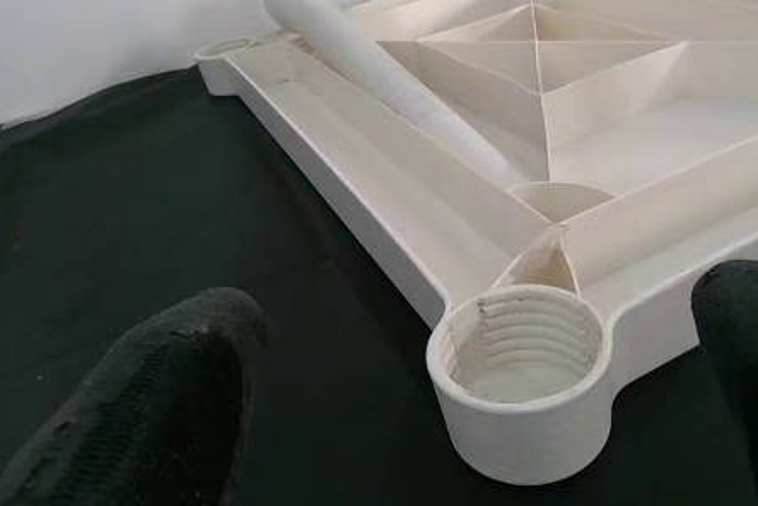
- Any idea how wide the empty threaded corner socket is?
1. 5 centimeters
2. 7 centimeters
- 1.
